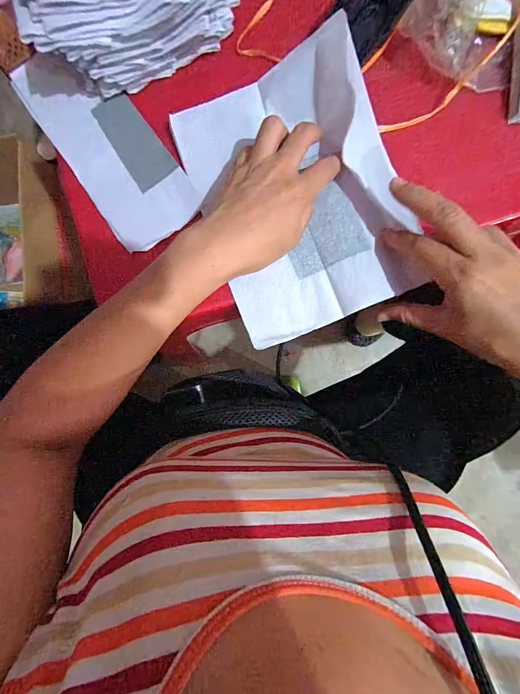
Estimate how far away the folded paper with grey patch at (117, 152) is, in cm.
32.0
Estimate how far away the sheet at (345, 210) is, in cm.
28.1
